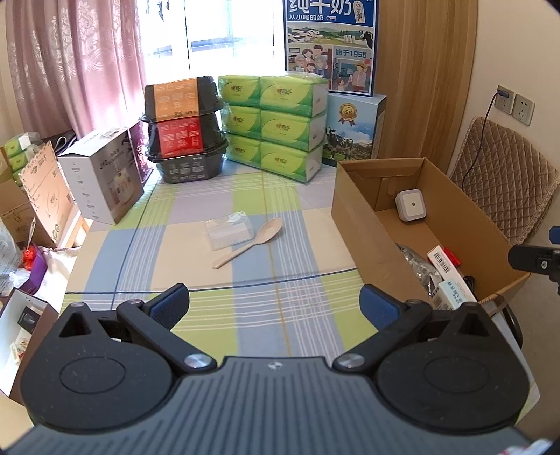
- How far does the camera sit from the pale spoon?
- 52.2 centimetres.
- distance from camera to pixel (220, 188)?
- 64.7 centimetres.
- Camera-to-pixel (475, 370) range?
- 4.6 centimetres.
